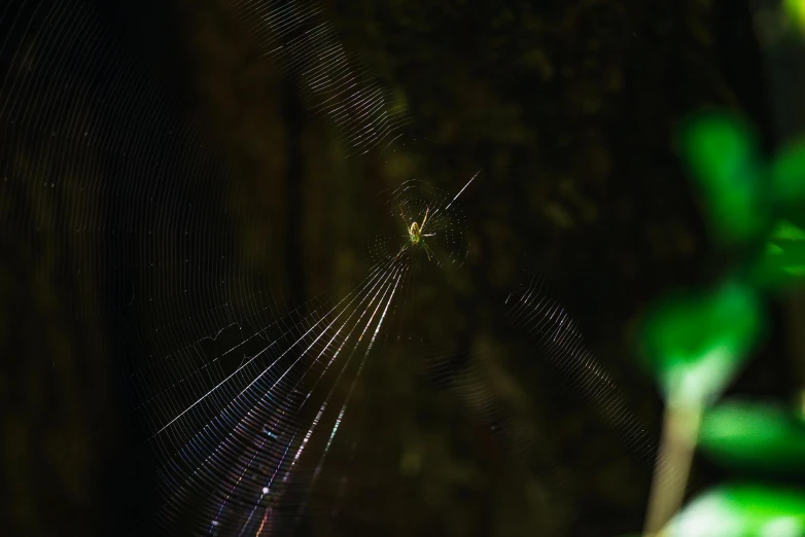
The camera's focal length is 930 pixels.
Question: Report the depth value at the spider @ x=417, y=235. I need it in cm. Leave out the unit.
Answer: 31.1

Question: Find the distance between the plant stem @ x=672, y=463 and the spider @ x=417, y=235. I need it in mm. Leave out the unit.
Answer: 110

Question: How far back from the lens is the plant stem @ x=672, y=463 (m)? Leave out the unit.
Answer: 0.253

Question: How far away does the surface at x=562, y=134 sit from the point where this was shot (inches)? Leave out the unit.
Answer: 10.5

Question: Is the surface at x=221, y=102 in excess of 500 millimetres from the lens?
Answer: no

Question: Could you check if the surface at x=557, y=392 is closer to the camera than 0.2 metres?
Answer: no

